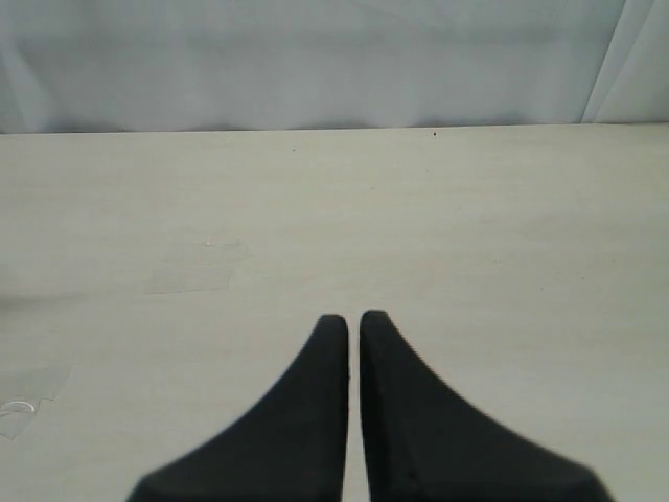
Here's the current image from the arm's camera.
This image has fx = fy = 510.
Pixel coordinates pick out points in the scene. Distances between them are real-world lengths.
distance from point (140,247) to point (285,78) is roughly 318mm
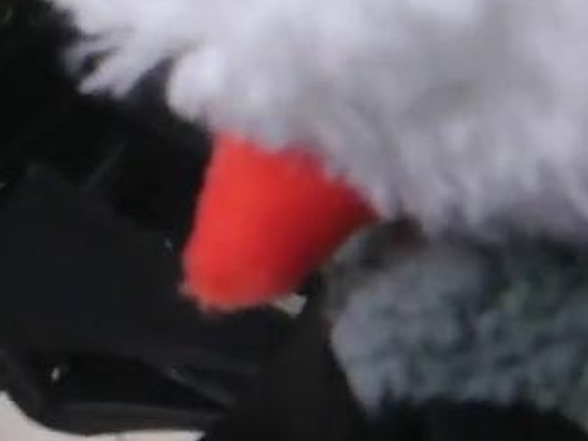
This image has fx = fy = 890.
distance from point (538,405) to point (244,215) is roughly 31mm
